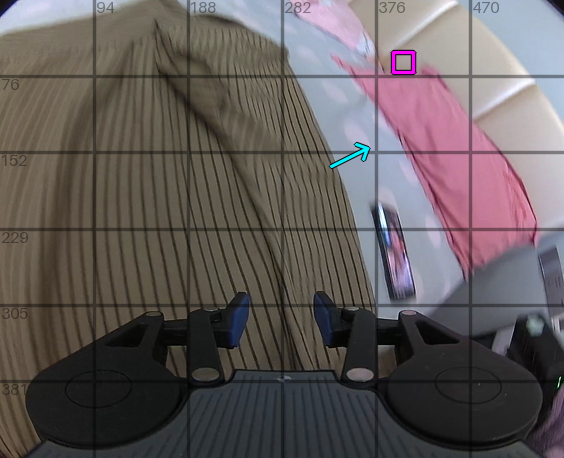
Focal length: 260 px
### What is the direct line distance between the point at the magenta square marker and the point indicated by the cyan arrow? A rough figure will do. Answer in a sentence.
It's about 75 centimetres.

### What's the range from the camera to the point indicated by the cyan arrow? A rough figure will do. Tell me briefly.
Roughly 48 centimetres from the viewpoint.

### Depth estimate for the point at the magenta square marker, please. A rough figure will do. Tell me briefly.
About 85 centimetres from the camera.

